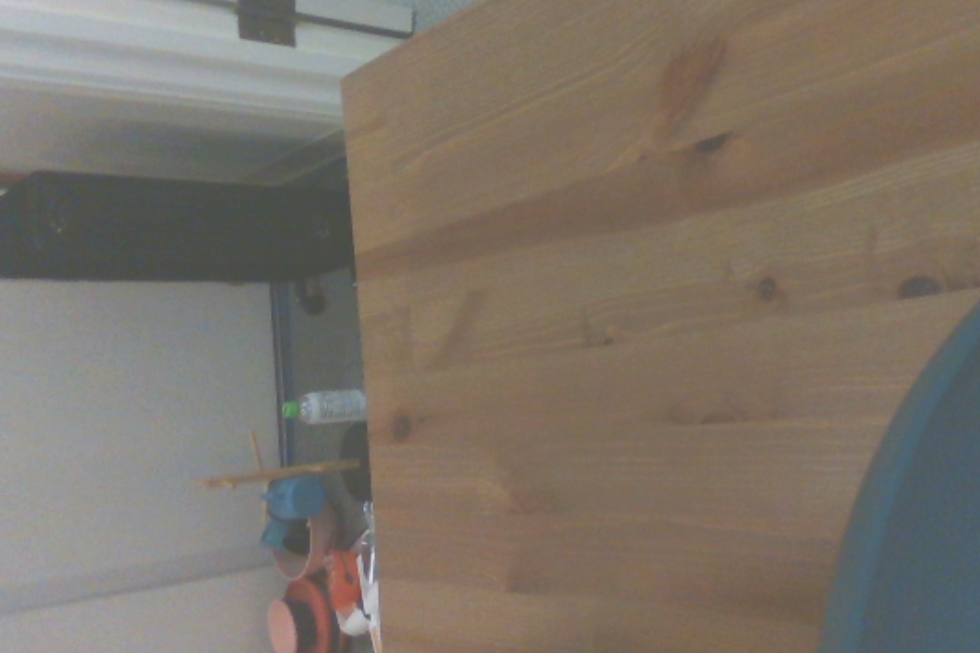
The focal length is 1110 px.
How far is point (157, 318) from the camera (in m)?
2.26
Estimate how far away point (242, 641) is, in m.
2.27
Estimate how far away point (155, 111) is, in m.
1.82
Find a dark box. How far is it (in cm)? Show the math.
Location: (168, 227)
Endpoints: (175, 281), (177, 181)
Size in the image = √((177 - 175)² + (281 - 181)²) = 100 px
Real size ≈ 18.2 cm
Distance = focal length · real size / size in the image = 1110 · 18.2 / 100 = 202.0 cm
